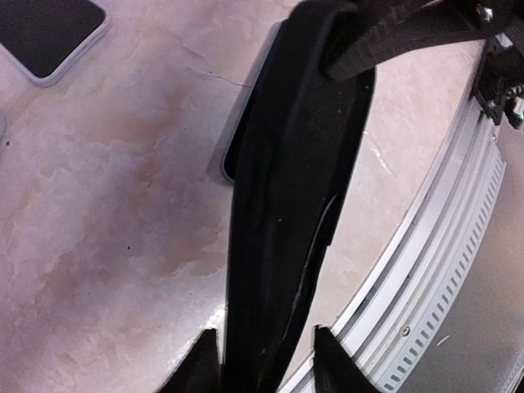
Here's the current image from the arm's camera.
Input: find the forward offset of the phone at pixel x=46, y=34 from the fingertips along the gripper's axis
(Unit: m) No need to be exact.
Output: 0.12 metres
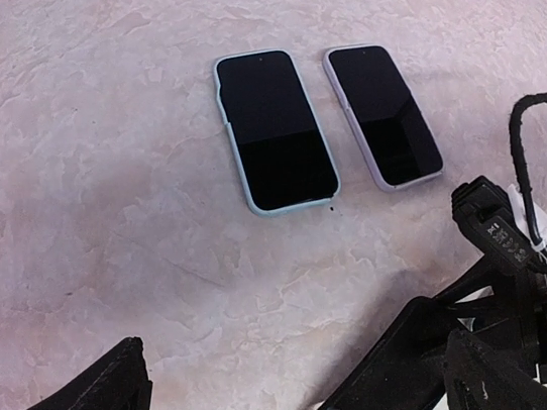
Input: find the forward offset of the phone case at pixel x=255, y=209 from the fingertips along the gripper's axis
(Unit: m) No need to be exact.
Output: 0.17 metres
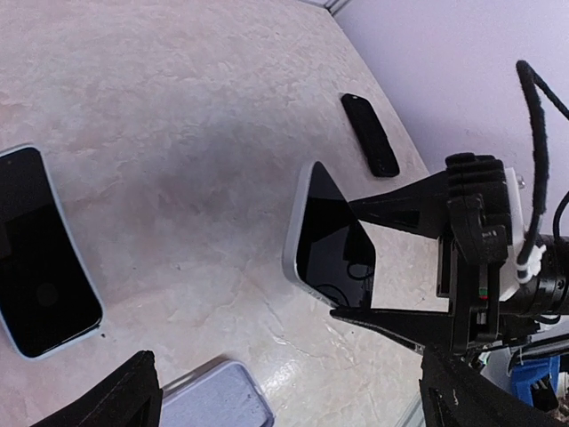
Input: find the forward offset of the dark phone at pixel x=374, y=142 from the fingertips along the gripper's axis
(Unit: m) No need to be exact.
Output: 0.42 metres
